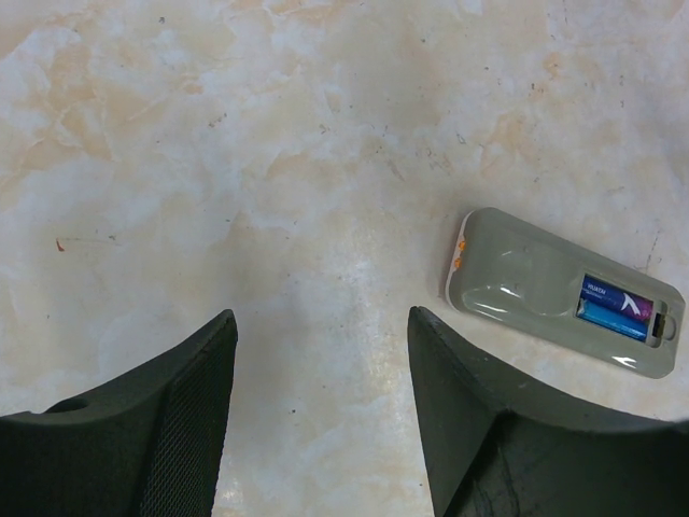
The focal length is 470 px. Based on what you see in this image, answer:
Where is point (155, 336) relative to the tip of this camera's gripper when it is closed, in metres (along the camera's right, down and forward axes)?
(-0.066, 0.010, 0.025)

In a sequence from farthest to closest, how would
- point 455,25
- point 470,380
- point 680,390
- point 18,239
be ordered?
point 680,390, point 455,25, point 18,239, point 470,380

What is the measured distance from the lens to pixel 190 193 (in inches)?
7.15

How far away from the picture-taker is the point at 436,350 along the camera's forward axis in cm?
11.2

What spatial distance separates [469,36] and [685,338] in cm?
20.6

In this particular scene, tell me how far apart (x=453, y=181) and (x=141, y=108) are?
0.140 m

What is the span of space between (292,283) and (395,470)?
94mm

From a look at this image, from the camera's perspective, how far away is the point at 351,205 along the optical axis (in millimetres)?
204

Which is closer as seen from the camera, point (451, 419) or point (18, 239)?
point (451, 419)

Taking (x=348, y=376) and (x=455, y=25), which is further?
(x=455, y=25)

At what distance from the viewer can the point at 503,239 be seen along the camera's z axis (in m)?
0.206

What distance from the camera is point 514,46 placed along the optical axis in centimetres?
23.9

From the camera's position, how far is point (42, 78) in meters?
0.166

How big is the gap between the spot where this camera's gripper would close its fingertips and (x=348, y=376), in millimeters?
60

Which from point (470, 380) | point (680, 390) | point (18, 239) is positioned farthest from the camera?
point (680, 390)

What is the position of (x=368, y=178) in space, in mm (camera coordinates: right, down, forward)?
(11, -36, 208)

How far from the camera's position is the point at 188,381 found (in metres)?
0.091

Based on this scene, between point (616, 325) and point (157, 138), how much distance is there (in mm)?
222

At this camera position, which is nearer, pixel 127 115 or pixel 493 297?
pixel 127 115

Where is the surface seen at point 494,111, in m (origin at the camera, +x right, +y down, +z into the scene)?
(0.074, -0.073, 0.233)

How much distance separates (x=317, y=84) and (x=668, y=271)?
0.220 metres

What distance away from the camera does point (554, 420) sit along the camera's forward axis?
0.209ft

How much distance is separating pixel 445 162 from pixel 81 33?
6.33 inches

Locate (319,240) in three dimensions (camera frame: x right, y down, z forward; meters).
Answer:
(-0.011, -0.008, 0.198)

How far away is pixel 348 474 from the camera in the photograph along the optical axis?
19.7cm

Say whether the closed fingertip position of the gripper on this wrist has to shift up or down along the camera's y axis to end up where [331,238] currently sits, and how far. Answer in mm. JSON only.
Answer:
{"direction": "up", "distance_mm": 28}

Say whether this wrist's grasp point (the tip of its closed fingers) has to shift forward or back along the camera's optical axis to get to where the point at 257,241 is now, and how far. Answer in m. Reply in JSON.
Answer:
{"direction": "forward", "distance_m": 0.040}
